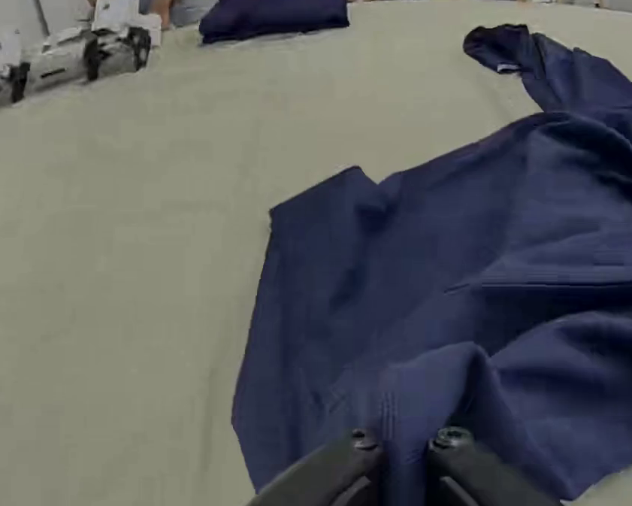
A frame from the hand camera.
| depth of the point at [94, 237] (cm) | 38.7 |
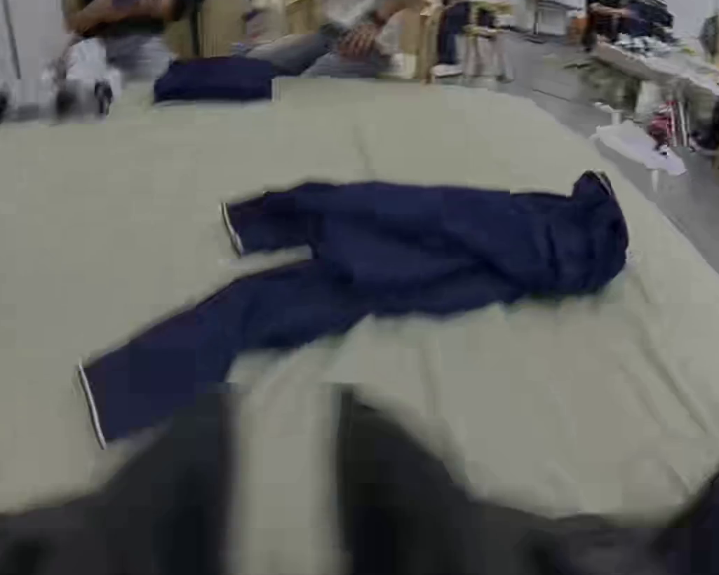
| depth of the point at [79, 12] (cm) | 88.4 |
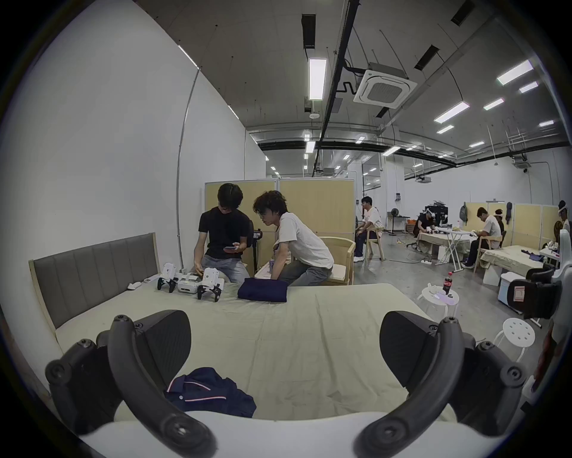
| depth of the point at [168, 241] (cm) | 149.1 |
